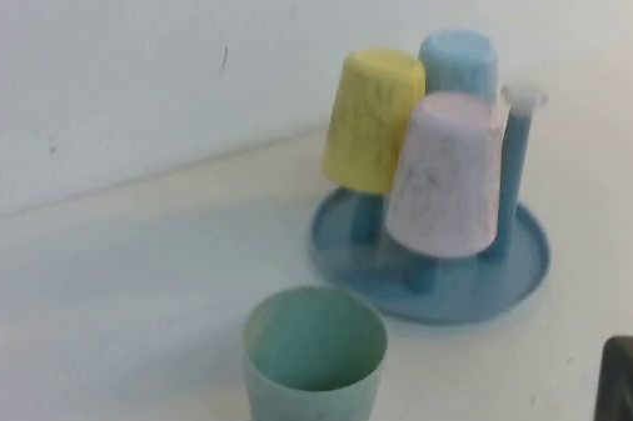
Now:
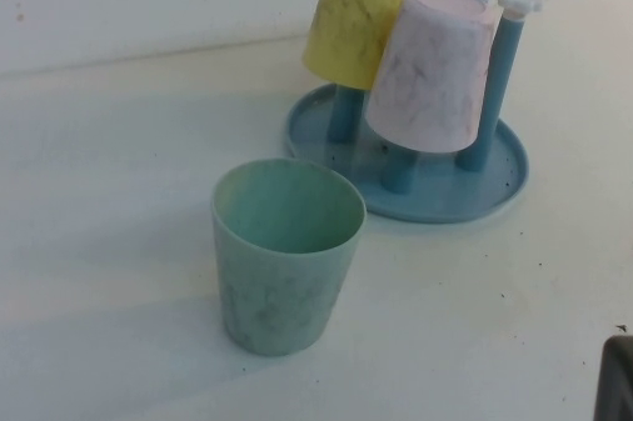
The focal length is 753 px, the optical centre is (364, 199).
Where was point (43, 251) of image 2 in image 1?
[81, 384]
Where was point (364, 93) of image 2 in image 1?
[383, 196]
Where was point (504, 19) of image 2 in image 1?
[512, 116]
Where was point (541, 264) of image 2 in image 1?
[571, 359]
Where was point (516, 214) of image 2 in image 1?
[542, 305]
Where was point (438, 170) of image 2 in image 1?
[461, 266]
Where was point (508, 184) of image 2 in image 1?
[532, 272]
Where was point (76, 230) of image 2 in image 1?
[112, 359]
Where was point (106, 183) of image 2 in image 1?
[139, 305]
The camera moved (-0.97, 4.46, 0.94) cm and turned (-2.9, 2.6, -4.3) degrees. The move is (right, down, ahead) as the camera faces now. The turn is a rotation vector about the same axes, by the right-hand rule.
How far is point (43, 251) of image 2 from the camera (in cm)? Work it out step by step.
Match in image 1: (81, 384)
Lens distortion: small
With the camera's turn undone = (81, 384) rotated by (2.9, -2.6, 4.3) degrees = (33, 324)
Parallax in y = 324 - 251 = 73 px
Pixels from centre = 324 - 199 = 125 px
Depth = (focal length * move down - pixels from centre * move ahead) / parallax = (753 * 4.46 - 125 * 0.94) / 73 = (3358.38 - 117.5) / 73 = 3240.88 / 73 = 44.4 cm
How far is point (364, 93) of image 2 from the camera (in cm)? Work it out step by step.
Match in image 1: (383, 196)
Lens distortion: small
With the camera's turn undone = (383, 196) rotated by (2.9, -2.6, 4.3) degrees = (350, 158)
Parallax in y = 158 - 93 = 65 px
Pixels from centre = 158 - 199 = -41 px
Depth = (focal length * move down - pixels from centre * move ahead) / parallax = (753 * 4.46 - (-41) * 0.94) / 65 = (3358.38 - (-38.54)) / 65 = 3396.92 / 65 = 52.3 cm
